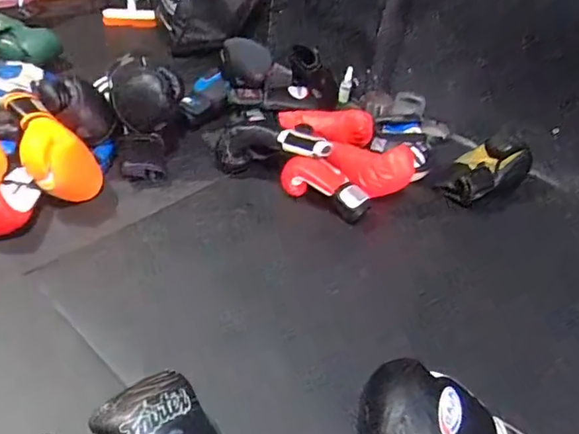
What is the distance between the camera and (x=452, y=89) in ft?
4.936

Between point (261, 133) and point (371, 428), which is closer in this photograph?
point (371, 428)

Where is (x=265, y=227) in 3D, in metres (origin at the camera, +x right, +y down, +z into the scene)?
(-0.058, 0.026, 1.219)

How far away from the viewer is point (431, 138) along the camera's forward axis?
4.911ft

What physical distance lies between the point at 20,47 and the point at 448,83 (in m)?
1.317

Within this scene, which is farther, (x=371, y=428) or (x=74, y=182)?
(x=74, y=182)

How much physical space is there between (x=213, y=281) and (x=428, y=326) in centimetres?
47.9

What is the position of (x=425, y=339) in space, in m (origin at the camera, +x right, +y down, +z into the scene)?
(0.279, 0.252, 1.091)

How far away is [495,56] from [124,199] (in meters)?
1.008

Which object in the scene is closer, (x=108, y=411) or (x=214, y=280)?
(x=108, y=411)

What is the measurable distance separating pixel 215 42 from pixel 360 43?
0.524 meters

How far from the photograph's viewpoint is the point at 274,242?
120.7 centimetres

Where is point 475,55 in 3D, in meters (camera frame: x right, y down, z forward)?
(0.498, -0.433, 1.424)

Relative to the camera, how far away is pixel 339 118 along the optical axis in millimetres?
1376

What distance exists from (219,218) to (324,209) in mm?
250

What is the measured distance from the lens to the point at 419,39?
4.971 feet

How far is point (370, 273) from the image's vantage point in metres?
1.173

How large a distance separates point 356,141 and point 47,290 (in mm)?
816

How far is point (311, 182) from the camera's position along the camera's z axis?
1223 millimetres

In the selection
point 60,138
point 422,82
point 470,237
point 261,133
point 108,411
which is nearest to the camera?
point 108,411

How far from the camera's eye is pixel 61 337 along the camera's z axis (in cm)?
93.0

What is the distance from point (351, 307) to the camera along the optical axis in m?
1.157

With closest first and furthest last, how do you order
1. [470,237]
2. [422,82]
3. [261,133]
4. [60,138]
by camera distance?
1. [60,138]
2. [261,133]
3. [470,237]
4. [422,82]
